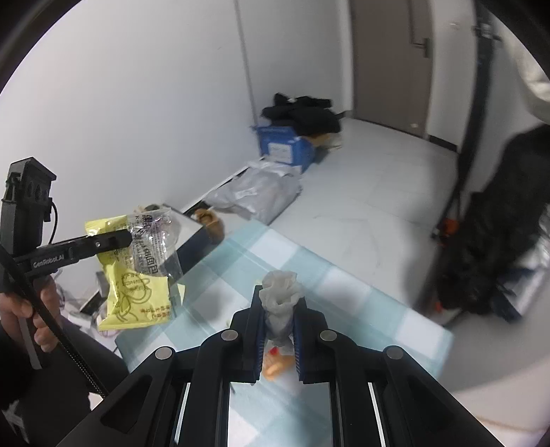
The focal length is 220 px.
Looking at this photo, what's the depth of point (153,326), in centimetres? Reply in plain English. Point (153,326) has a depth from the camera of 29.6 centimetres.
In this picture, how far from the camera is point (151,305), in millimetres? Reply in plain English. The range from the camera to point (151,305) is 163 millimetres.
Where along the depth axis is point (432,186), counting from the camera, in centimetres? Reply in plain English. Point (432,186) lies at roughly 115.7 centimetres from the camera.
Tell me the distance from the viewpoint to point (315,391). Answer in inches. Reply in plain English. In this image, the depth of point (315,391) is roughly 8.3 inches.
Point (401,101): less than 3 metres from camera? Yep
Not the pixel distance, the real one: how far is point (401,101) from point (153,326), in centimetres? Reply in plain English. Between point (401,101) and point (153,326), the distance is 249.3 centimetres.
